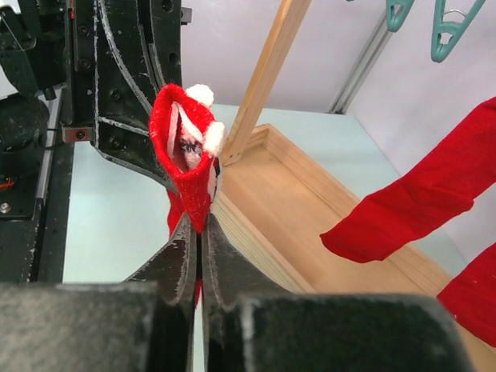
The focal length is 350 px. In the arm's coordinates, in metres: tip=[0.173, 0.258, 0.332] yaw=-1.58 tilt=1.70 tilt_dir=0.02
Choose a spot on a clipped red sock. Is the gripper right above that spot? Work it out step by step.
Clipped red sock: pixel (184, 128)
Spot straight below the gripper: below the image
Offset right in the image: about -0.014 m
Offset up in the image: about 0.010 m
Image right, in the arm's axes = (cos(yaw), sin(yaw)) = (cos(-1.58), sin(-1.58)) = (-0.009, -1.000)
Image up, in the arm's axes = (-sin(yaw), cos(yaw)) = (1.000, -0.009)
Move = offset right * image right + offset up * image up = -0.014 * (-0.009, -1.000) + 0.010 * (1.000, -0.009) = (0.010, 0.014) m
New position = tip + move = (0.173, 0.258) + (0.010, 0.014) = (0.183, 0.272) m
Distance to move = sqrt(0.010^2 + 0.014^2) = 0.017 m
Lined up (within 0.02 m)? 0.017 < 0.02, so yes
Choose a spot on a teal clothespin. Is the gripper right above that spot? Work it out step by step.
Teal clothespin: pixel (443, 27)
Spot straight below the gripper: below the image
Offset right in the image: about 0.173 m
Offset up in the image: about 0.166 m
Image right, in the arm's axes = (cos(yaw), sin(yaw)) = (cos(-1.58), sin(-1.58)) = (-0.009, -1.000)
Image up, in the arm's axes = (-sin(yaw), cos(yaw)) = (1.000, -0.009)
Move = offset right * image right + offset up * image up = 0.173 * (-0.009, -1.000) + 0.166 * (1.000, -0.009) = (0.164, -0.174) m
New position = tip + move = (0.173, 0.258) + (0.164, -0.174) = (0.337, 0.084) m
Distance to move = sqrt(0.164^2 + (-0.174)^2) = 0.239 m
Lined up (within 0.02 m)? 0.239 >= 0.02, so no
